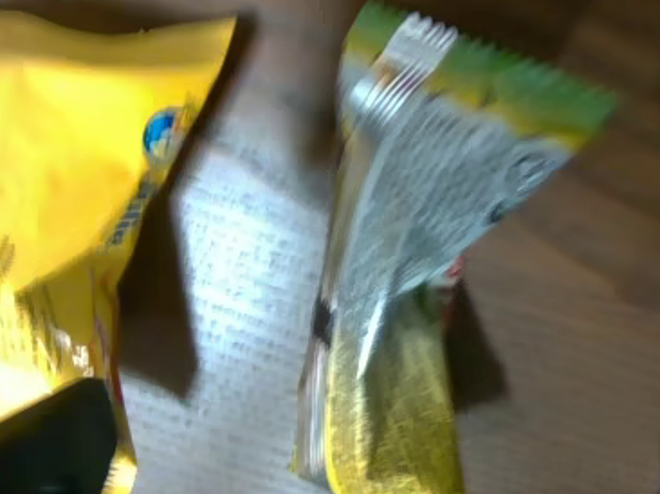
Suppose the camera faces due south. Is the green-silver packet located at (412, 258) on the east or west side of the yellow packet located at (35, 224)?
west
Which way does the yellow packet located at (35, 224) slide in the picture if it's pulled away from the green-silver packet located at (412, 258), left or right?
left
